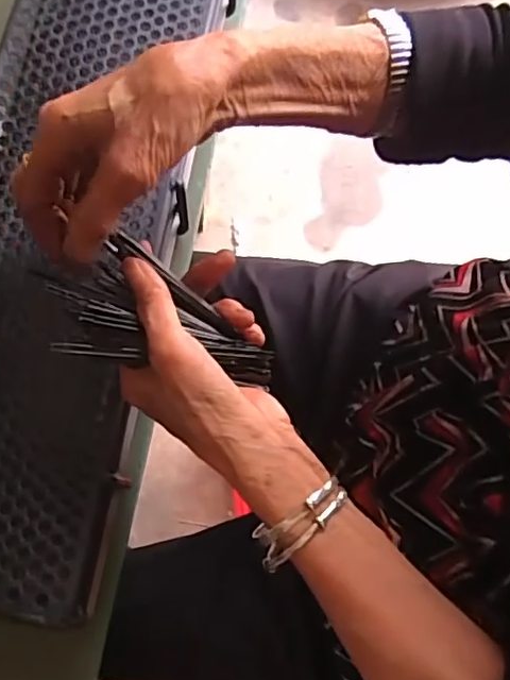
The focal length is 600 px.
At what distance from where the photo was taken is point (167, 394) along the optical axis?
31.3 centimetres

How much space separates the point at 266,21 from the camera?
137.7 centimetres

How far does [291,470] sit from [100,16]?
0.364 metres

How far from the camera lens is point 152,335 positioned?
321mm

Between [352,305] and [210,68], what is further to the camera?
[352,305]

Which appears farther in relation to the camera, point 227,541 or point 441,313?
point 227,541

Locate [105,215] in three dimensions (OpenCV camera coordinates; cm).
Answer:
(-7.9, -6.5, 31.4)

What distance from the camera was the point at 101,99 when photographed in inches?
11.64

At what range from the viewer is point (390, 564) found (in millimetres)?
304

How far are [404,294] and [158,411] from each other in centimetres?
28.3

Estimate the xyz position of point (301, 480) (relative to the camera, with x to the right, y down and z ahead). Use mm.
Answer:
(23, 74, 306)

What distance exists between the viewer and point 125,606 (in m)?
0.483

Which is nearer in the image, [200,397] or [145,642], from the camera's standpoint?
[200,397]

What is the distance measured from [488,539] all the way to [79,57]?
1.398ft

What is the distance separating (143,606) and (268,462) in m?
0.266

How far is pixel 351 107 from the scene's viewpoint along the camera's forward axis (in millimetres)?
362

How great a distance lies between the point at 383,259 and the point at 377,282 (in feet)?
2.260

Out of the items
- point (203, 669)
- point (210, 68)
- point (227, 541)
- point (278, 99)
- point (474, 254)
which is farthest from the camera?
point (474, 254)

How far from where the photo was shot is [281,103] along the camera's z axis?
13.42 inches

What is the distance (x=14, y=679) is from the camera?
0.391m

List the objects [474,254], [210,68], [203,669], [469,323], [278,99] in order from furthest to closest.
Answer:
[474,254], [203,669], [469,323], [278,99], [210,68]

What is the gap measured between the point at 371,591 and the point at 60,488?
7.51 inches

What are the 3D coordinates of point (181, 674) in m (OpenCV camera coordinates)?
(-0.062, 0.282, 0.477)
